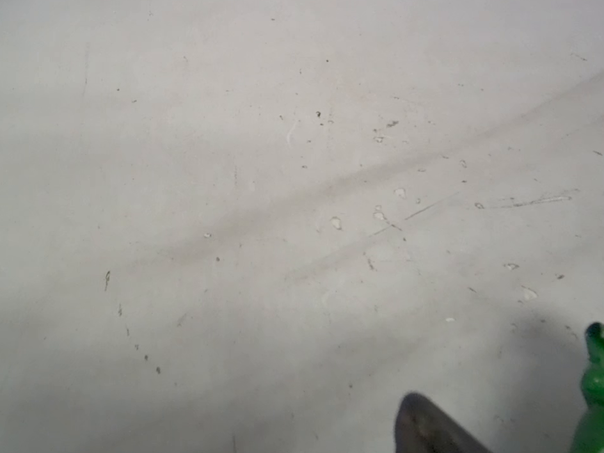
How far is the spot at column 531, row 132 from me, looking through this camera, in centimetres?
about 23.8 centimetres
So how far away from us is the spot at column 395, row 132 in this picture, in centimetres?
about 22.6 centimetres
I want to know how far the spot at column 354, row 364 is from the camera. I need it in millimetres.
about 164 millimetres
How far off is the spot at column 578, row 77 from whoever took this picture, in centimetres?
about 26.6 centimetres
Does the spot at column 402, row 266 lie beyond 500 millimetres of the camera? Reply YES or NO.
NO
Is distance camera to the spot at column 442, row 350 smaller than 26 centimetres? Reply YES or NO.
YES
